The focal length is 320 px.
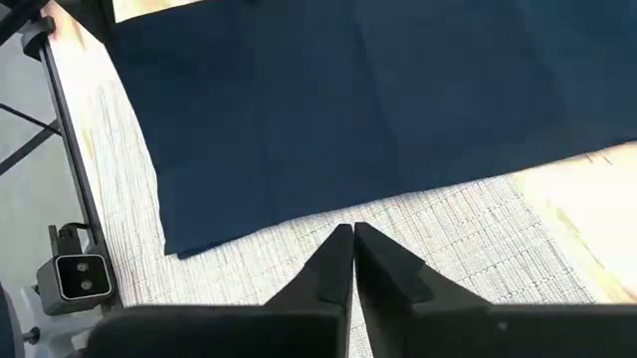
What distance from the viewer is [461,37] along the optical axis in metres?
0.260

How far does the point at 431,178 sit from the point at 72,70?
1.517 ft

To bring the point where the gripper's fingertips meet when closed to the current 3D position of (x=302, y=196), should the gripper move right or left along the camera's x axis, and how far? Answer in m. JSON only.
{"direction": "left", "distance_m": 0.027}

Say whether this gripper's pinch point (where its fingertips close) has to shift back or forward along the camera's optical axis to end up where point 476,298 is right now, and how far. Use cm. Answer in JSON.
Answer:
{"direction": "back", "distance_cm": 4.9}

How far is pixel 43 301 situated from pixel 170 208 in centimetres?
12.6

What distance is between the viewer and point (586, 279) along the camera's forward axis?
0.668 feet

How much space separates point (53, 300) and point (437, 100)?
0.359 m

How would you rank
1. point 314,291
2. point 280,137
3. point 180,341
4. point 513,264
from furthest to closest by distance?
point 280,137
point 513,264
point 314,291
point 180,341

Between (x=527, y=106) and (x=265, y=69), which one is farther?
(x=265, y=69)

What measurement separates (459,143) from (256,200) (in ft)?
0.572

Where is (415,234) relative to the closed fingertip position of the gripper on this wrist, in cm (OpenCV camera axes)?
(5.9, 2.0, 13.2)

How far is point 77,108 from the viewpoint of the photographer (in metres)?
0.394

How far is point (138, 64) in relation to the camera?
34.5cm

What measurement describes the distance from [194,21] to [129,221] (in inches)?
8.71

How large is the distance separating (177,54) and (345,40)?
0.182m

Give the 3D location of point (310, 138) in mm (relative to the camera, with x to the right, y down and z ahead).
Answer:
(-10, -38, 284)

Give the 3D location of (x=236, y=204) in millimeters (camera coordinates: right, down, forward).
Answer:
(-78, 20, 294)

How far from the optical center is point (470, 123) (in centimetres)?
24.5

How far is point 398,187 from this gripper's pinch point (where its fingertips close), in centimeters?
15.2

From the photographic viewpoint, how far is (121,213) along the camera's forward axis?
0.335m

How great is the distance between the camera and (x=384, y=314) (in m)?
0.073

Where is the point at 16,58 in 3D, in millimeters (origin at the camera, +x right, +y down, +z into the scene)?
(-441, -180, 463)

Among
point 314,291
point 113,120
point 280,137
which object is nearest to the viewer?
point 314,291

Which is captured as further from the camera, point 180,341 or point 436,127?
point 436,127

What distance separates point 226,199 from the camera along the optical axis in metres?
0.299

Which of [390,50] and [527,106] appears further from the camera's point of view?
[390,50]

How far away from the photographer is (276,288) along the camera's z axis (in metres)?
0.266
